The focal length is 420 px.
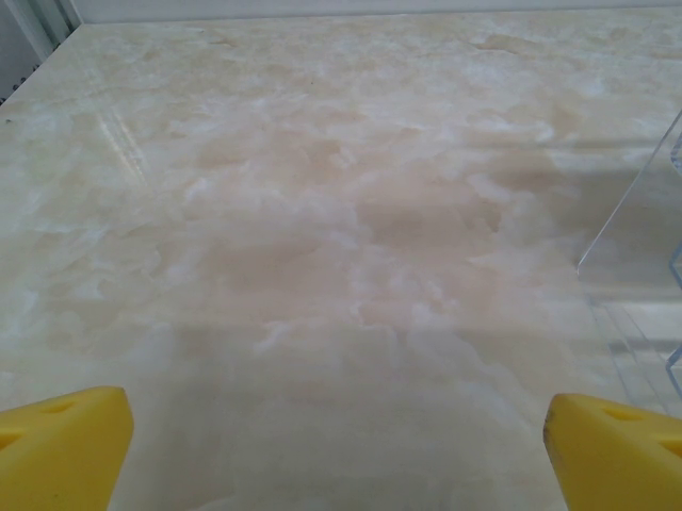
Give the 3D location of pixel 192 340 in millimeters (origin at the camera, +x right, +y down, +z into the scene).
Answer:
(-59, 34, 174)

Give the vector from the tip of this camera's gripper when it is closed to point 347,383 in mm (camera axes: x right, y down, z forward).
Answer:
(5, 13, 65)

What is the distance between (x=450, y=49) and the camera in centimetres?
31.0

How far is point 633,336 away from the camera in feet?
0.533

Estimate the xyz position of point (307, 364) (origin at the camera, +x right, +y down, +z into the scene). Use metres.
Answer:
(-0.010, 0.041, 0.164)

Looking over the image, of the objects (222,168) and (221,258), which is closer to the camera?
(221,258)

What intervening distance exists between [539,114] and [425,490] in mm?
225

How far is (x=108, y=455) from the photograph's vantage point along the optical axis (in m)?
0.087

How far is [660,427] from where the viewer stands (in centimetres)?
7.3

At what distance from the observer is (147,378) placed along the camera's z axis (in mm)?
165

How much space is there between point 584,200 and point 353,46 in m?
0.208

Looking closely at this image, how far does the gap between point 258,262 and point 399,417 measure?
0.307 feet

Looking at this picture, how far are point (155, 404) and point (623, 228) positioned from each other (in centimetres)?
22.0

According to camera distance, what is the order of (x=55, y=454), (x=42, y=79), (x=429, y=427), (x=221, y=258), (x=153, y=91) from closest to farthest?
(x=55, y=454) → (x=429, y=427) → (x=221, y=258) → (x=153, y=91) → (x=42, y=79)

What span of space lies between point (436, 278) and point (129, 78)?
0.912 feet

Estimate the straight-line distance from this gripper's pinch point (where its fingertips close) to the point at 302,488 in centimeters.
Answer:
6.1

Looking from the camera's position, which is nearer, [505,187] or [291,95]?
[505,187]

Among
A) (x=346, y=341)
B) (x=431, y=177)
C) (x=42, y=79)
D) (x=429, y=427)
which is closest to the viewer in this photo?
(x=429, y=427)

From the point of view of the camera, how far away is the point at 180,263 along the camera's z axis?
199mm

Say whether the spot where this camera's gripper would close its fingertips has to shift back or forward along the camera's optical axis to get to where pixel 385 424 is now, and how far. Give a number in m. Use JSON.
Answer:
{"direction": "forward", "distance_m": 0.055}

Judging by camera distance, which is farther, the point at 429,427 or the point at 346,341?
the point at 346,341

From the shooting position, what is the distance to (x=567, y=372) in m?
0.156

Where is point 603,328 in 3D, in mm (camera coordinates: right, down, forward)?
(108, 28, 166)

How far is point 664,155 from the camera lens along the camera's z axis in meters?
0.226

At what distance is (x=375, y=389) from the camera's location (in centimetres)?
15.7

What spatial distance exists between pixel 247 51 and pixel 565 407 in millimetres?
330

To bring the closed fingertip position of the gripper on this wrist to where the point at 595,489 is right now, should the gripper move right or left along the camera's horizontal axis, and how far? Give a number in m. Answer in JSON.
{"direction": "right", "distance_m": 0.048}
